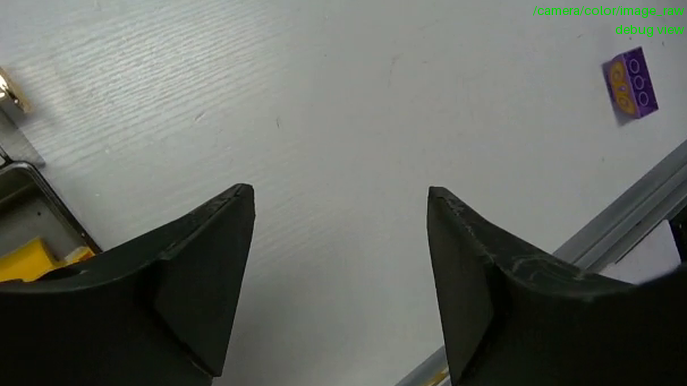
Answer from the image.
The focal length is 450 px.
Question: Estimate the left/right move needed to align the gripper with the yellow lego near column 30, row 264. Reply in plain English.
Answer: The sideways correction needed to align the end effector with the yellow lego near column 30, row 264 is 150mm to the left.

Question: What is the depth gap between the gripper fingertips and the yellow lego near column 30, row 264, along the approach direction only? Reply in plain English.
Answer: To be level with the yellow lego near column 30, row 264, the gripper must still advance 7mm.

